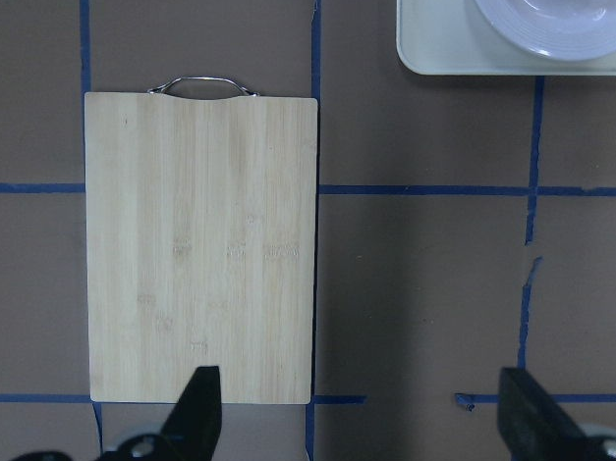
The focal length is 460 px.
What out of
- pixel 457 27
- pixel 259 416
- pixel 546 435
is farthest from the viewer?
pixel 259 416

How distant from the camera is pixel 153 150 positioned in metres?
0.482

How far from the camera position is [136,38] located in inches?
18.90

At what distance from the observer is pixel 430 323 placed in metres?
0.510

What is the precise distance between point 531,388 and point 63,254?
0.497m

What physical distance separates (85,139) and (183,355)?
252mm

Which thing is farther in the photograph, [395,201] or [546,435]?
[395,201]

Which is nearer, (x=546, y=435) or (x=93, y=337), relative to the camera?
(x=546, y=435)

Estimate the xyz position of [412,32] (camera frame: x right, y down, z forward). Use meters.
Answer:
(0.110, -0.209, 0.480)

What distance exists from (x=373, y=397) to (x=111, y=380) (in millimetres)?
292

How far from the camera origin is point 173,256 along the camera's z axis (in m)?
0.491

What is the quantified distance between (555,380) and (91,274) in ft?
1.740

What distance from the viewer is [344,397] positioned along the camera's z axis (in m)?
0.519

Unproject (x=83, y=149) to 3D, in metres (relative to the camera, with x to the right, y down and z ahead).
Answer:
(-0.241, -0.087, 0.490)

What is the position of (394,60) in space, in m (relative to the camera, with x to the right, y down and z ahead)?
(0.092, -0.181, 0.486)

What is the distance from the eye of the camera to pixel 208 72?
0.484 metres

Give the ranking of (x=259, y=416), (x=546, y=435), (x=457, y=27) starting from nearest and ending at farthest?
1. (x=546, y=435)
2. (x=457, y=27)
3. (x=259, y=416)

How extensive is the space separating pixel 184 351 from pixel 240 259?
0.119m

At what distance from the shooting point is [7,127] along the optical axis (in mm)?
487

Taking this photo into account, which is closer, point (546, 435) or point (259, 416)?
point (546, 435)

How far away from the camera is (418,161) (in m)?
0.496

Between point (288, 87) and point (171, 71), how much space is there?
0.124 meters

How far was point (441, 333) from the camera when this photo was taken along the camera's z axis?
51.1 cm
